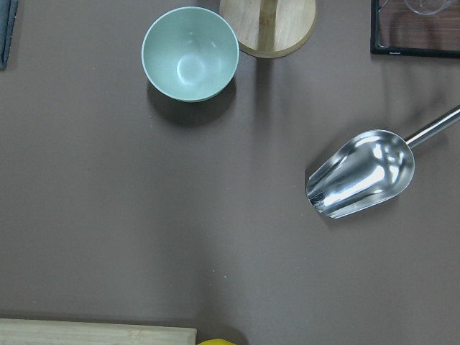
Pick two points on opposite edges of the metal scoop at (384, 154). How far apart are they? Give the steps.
True size ≈ 9.4 cm
Opposite edges: (375, 130), (399, 193)
Size in pixels = sqrt((399 - 375)^2 + (193 - 130)^2) = 67 px
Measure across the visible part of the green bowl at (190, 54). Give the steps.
True size ≈ 13.5 cm
Opposite edges: (141, 54), (239, 54)
Size in pixels = 239 - 141 = 98 px
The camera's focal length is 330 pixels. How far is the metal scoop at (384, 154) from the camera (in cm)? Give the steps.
Distance = focal length * true size / size in pixels = 330 * 9.4 / 67 = 46.3 cm
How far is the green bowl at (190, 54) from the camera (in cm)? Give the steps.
Distance = focal length * true size / size in pixels = 330 * 13.5 / 98 = 45.5 cm
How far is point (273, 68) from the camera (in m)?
0.511
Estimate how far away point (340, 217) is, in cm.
48.6
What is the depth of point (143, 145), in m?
0.501
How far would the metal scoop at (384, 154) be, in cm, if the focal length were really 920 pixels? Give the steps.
Distance = focal length * true size / size in pixels = 920 * 9.4 / 67 = 129.1 cm
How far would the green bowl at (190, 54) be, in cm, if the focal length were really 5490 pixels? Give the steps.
Distance = focal length * true size / size in pixels = 5490 * 13.5 / 98 = 756.3 cm
